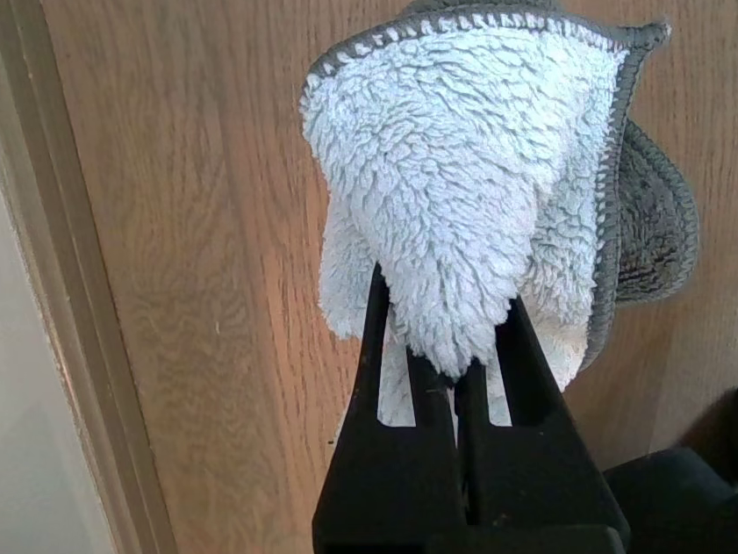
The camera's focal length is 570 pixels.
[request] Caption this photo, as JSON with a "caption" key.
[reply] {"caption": "A black gripper holding a fluffy cloth over a wood-grain surface"}
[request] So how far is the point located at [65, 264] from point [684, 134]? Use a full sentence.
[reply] Between the point located at [65, 264] and point [684, 134], the distance is 19.0 inches.
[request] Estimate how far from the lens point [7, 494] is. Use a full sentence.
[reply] Point [7, 494] appears at a camera distance of 16.1 inches.
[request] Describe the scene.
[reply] A black gripper pinches a fluffy, pale cloth with dark grey stitched edging, and a darker grey fluffy part shows behind it. Behind the cloth is a brown wood-grain surface. A brown strip of trim runs down the left side, with a plain pale grey area beyond it.
